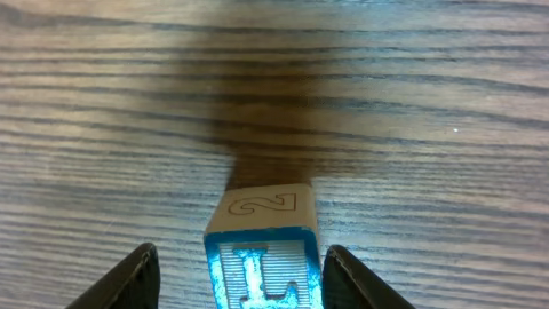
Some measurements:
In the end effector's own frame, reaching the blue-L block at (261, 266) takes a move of 0.6 centimeters to the right, 0.1 centimeters down and 0.1 centimeters forward.
